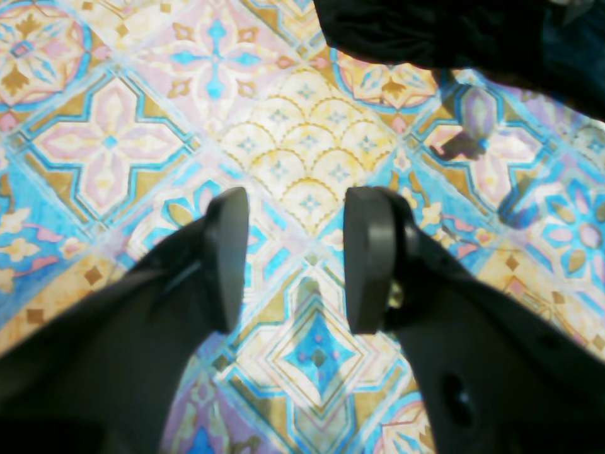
- Please report how much more distance separates the camera from the point at column 426, row 220 than from the point at column 111, row 306. (Unit: mm) Answer in a sentence.
- Compared with the point at column 111, row 306, the point at column 426, row 220 is farther from the lens by 147 mm.
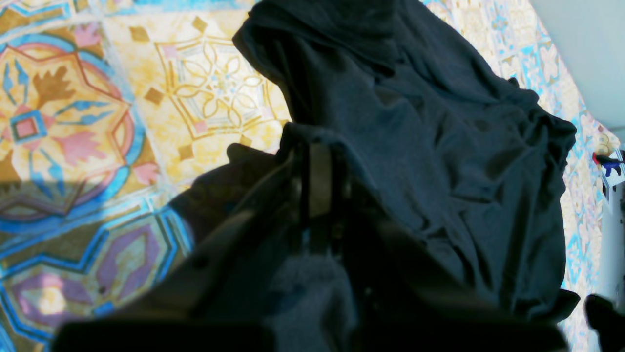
- Please report how much more distance separates the camera from the point at column 583, row 26 than from the fabric @ column 439, row 127. (Unit: mm) Answer in a sentence.
- Compared with the fabric @ column 439, row 127, the point at column 583, row 26 is farther from the lens by 213 mm.
